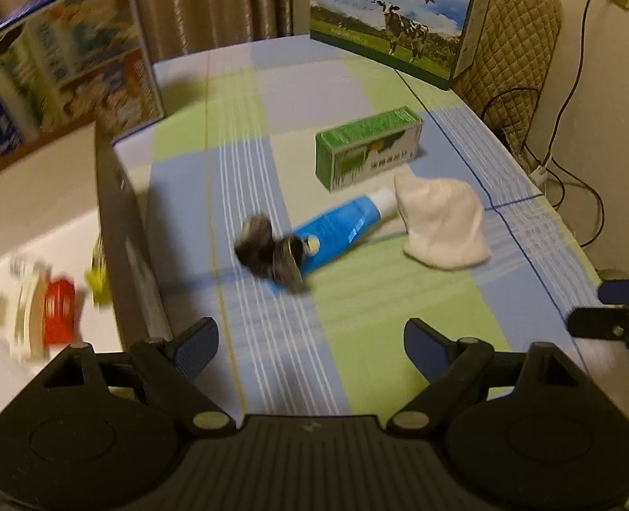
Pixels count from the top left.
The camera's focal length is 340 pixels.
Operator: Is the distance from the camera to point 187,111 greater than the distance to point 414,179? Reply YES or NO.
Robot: YES
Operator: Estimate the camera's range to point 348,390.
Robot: 24.2 cm
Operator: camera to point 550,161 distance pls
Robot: 74.5 cm
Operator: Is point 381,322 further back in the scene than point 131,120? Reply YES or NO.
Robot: NO
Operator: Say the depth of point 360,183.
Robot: 34.8 cm
